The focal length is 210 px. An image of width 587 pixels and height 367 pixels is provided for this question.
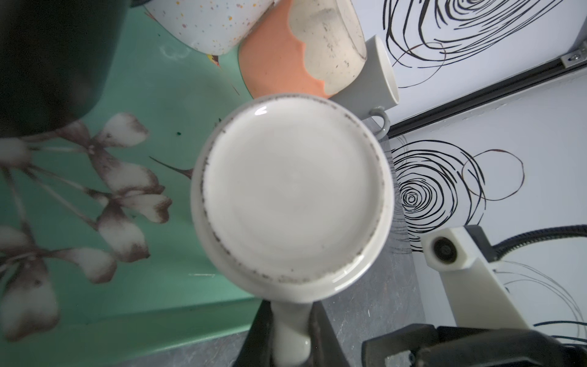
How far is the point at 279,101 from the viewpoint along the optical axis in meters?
0.08

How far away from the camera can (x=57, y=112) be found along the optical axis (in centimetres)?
8.4

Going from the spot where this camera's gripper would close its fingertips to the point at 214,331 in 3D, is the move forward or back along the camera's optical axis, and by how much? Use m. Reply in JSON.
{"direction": "forward", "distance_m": 0.019}

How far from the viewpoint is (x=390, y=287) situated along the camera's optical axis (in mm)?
386

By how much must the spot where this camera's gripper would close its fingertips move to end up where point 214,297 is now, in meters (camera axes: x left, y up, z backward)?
(0.050, -0.017, -0.037)

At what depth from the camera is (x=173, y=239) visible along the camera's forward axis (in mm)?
120

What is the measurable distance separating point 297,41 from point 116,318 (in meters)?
0.19

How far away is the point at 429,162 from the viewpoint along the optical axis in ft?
2.03

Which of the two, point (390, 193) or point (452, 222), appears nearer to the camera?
point (390, 193)

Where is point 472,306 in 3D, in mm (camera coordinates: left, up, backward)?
(-137, -86, -155)

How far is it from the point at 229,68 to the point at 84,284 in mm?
171

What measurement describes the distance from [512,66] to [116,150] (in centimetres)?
74.1

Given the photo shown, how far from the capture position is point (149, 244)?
0.364ft

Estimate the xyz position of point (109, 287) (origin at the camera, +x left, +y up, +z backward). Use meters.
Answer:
(0.085, -0.045, -0.096)

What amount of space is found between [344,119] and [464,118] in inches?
27.33

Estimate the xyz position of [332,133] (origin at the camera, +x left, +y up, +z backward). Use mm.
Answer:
(-16, 19, -81)

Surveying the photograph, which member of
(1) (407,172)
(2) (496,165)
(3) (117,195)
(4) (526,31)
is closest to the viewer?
(3) (117,195)

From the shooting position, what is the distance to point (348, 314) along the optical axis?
0.25 metres

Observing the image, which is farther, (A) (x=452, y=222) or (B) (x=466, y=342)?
(A) (x=452, y=222)

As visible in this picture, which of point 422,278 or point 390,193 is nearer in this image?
point 390,193

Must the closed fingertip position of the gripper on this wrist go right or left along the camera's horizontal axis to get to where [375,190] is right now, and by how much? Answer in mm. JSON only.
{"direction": "right", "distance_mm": 31}

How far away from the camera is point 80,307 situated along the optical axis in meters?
0.09

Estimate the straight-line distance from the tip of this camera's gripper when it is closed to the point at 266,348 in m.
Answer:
0.04

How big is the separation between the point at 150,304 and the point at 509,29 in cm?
65.1

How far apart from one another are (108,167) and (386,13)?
1.419 feet

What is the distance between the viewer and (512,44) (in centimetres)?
41.6

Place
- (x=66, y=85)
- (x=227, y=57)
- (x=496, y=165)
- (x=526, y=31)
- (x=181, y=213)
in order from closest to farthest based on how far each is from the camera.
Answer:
1. (x=66, y=85)
2. (x=181, y=213)
3. (x=227, y=57)
4. (x=526, y=31)
5. (x=496, y=165)
